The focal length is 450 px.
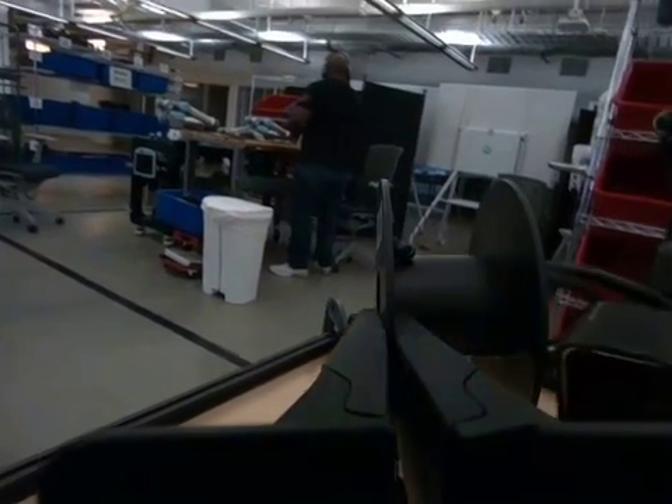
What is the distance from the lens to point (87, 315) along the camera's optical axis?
93.37 inches

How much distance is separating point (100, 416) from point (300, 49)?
187.08 inches

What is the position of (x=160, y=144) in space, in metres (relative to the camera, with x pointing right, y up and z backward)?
(-1.379, 0.842, -3.629)

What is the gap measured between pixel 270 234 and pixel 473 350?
3743 millimetres

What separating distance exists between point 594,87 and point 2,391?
502.1cm

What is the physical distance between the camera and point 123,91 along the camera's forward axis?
15.632 feet

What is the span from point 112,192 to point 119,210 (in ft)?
0.954

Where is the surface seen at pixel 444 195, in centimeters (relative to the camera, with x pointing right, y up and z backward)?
(112.8, 58.6, -467.1)

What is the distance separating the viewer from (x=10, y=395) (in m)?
1.661

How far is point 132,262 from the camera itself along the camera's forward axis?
10.781 feet

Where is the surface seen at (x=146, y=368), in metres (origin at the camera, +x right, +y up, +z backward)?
(-0.804, -0.498, -1.952)

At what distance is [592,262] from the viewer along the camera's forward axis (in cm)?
172.6

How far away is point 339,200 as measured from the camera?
3374 millimetres

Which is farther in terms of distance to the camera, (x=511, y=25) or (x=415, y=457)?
(x=511, y=25)

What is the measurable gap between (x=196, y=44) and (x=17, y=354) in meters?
4.576

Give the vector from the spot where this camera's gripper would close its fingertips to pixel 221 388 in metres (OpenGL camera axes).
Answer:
(-0.135, -0.125, -0.376)

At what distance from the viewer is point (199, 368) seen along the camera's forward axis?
2.007 m

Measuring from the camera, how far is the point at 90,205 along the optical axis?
15.220 ft

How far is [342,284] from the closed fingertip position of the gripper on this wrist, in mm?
3324

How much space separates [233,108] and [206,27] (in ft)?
3.412

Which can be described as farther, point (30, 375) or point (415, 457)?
point (30, 375)

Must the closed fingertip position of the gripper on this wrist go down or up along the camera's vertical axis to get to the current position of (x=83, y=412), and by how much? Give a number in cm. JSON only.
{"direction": "down", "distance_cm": 54.7}

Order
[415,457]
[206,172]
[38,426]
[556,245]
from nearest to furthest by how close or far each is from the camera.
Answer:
1. [415,457]
2. [38,426]
3. [556,245]
4. [206,172]

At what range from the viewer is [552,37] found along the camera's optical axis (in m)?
4.338

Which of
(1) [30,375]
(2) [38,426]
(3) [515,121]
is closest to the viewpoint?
(2) [38,426]

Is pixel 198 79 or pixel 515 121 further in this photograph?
pixel 198 79

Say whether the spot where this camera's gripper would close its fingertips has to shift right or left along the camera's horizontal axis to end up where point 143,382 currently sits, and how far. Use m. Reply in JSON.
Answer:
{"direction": "left", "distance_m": 0.786}
